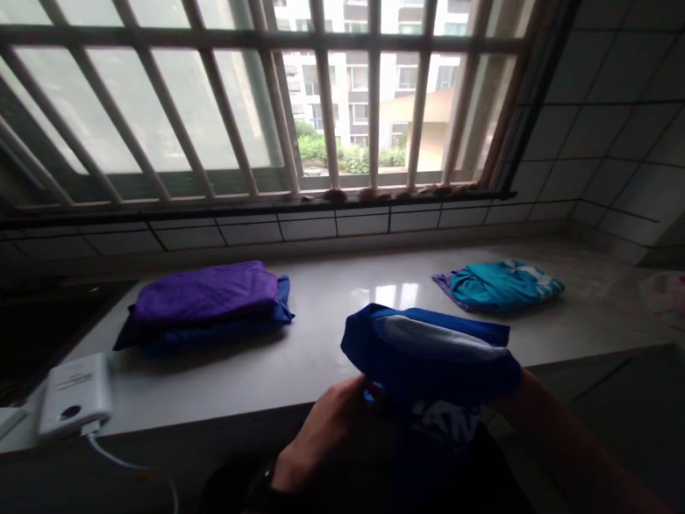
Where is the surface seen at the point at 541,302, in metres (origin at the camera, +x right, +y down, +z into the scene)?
(0.404, 0.122, 0.521)

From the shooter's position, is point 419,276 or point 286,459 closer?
point 286,459

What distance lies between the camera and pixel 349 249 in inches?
32.87

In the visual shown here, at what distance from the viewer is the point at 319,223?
770mm

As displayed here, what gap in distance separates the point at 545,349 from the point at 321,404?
40.6cm

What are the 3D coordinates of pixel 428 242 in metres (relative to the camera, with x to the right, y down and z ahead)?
(0.267, -0.057, 0.845)

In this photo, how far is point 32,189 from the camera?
664 millimetres

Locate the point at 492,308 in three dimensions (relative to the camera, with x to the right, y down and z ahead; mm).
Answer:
(294, 134, 508)

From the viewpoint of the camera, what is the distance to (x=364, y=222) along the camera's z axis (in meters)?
0.782

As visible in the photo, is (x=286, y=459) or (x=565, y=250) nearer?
(x=286, y=459)

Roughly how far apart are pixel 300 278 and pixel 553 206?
821mm

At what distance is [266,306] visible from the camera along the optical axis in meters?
0.483

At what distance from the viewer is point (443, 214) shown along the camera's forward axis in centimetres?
80.0

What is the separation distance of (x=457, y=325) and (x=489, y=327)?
24 millimetres

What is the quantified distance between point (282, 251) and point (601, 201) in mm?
928

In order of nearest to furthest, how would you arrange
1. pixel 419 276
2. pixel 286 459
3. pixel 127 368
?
1. pixel 286 459
2. pixel 127 368
3. pixel 419 276

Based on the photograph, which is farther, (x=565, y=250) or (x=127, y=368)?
(x=565, y=250)

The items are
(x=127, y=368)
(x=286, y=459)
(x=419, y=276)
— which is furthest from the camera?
(x=419, y=276)

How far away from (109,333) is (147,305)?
19.2cm

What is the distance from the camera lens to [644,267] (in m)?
0.647

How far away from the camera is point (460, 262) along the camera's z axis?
2.365 feet

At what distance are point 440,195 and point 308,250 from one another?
41.6 cm

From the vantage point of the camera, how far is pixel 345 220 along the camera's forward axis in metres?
0.774
